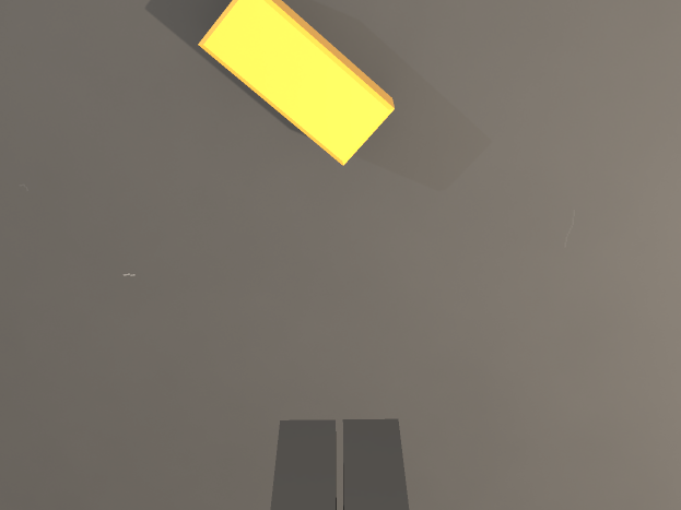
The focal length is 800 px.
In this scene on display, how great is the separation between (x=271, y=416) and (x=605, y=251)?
15.4 centimetres

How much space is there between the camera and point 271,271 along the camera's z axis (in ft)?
1.036

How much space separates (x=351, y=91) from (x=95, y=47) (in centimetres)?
9.2

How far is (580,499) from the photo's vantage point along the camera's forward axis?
360mm

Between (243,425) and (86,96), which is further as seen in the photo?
(243,425)

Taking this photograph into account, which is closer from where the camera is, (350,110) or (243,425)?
(350,110)

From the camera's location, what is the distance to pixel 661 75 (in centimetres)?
28.4

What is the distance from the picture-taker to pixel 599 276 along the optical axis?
315mm

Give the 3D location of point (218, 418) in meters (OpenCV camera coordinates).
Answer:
(-0.052, 0.070, 0.344)

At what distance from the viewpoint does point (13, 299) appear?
1.056 ft

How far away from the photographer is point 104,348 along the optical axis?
0.331m

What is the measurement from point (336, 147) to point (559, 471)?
7.19 inches

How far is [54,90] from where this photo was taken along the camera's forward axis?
288 millimetres

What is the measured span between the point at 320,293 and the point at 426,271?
0.043m

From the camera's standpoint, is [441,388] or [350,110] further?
[441,388]

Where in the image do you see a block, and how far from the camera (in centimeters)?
[298,73], 26.6 centimeters

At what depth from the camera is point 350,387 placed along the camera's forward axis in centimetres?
33.7

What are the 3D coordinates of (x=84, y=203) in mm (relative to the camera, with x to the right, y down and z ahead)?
(-97, -19, 305)
